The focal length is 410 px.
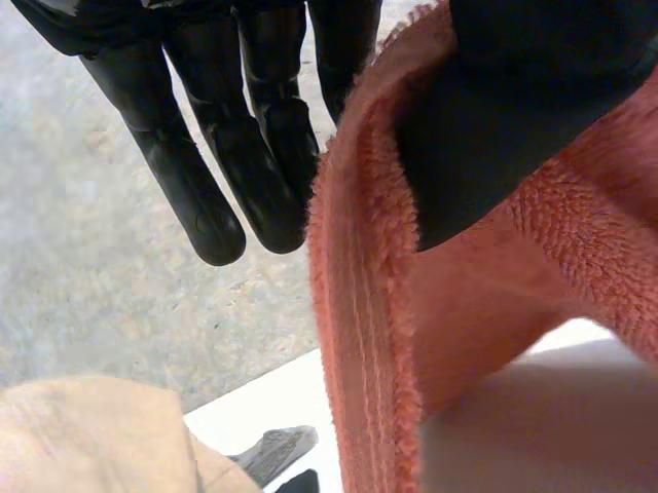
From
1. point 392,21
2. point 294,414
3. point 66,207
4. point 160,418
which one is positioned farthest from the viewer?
point 392,21

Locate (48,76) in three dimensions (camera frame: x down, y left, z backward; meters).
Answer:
(-0.230, 0.372, -0.529)

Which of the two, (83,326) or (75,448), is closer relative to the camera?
(75,448)

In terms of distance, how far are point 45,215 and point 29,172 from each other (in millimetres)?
59

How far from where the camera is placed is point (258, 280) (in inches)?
24.30

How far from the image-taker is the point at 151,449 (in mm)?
257

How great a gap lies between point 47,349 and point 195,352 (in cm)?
19.0

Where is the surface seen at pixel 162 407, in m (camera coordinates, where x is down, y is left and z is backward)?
(0.124, 0.131, -0.315)

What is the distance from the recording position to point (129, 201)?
1.839 ft

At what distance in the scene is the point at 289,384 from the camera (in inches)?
21.68

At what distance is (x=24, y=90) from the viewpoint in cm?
52.1

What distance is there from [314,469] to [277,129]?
0.950 ft

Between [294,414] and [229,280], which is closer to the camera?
[294,414]

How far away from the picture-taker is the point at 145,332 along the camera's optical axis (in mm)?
570

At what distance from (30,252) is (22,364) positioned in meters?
0.15

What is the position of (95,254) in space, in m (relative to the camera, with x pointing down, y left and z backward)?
(0.006, 0.322, -0.549)

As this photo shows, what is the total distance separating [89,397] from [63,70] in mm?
457

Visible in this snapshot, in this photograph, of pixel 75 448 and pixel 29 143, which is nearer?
pixel 75 448

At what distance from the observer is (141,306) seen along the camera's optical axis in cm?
56.8

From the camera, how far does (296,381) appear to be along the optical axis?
0.55 m

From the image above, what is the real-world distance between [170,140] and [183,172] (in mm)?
10

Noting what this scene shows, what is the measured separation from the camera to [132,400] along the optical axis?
31.8 centimetres

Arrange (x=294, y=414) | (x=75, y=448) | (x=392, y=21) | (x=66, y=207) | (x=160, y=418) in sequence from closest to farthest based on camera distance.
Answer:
1. (x=75, y=448)
2. (x=160, y=418)
3. (x=294, y=414)
4. (x=66, y=207)
5. (x=392, y=21)
